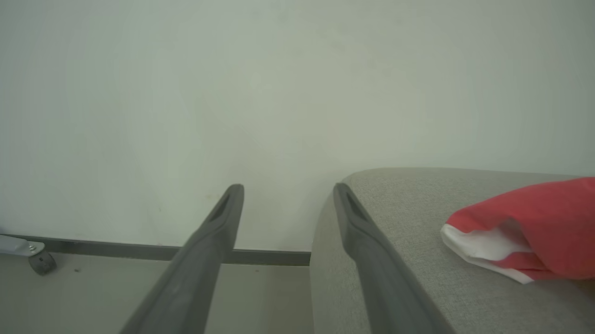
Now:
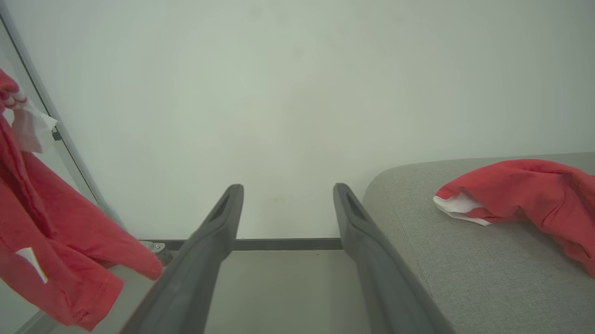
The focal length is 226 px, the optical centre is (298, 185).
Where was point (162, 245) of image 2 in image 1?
[41, 245]
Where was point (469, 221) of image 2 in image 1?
[497, 272]
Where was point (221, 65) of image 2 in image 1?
out of view
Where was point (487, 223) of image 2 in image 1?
[528, 280]
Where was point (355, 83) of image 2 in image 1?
[329, 42]
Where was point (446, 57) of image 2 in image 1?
[453, 29]
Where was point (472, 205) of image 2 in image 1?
[511, 247]
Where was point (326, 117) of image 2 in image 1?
[283, 87]
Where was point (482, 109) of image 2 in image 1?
[481, 108]
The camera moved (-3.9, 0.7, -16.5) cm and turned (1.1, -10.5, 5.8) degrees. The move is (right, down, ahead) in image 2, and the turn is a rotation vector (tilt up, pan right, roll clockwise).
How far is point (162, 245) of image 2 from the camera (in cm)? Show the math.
Same point in image 1: (41, 245)
Lens distortion: too large to triangulate
Depth ≈ 79.0 cm
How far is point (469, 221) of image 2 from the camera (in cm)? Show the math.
Same point in image 1: (497, 272)
Lens distortion: too large to triangulate
Depth ≈ 31.1 cm
